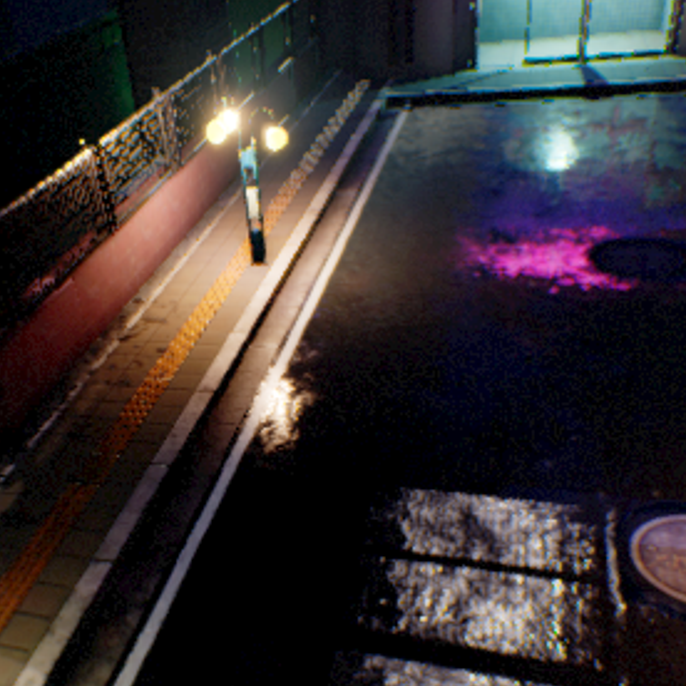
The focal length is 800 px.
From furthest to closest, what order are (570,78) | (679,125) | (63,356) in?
(570,78) > (679,125) > (63,356)

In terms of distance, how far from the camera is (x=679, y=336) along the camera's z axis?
9.97 m

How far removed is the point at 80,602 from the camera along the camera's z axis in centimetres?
623

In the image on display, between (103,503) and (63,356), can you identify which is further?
(63,356)

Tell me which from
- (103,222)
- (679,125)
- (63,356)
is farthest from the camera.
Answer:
(679,125)

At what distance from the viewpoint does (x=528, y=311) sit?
35.1 feet

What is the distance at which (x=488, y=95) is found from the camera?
63.4 ft

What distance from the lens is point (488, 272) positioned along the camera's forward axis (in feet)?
38.6

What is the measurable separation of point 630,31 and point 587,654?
20488 mm

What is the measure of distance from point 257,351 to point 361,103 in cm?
1105

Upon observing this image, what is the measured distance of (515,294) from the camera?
1112 cm

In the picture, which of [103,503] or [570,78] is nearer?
[103,503]

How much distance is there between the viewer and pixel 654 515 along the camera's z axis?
7354mm

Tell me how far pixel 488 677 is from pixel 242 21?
4779cm

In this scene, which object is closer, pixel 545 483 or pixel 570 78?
pixel 545 483

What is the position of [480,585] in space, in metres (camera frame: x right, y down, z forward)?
(1.08, 2.02, 6.66)

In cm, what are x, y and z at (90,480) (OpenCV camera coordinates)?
(-257, 140, 762)

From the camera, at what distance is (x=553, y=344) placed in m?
9.96

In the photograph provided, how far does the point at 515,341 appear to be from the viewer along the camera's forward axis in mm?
10050

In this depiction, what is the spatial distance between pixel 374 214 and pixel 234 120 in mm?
3529

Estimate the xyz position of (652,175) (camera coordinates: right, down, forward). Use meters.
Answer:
(4.91, -2.66, 14.55)

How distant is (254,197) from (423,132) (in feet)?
24.0

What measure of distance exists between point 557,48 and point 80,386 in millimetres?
17458
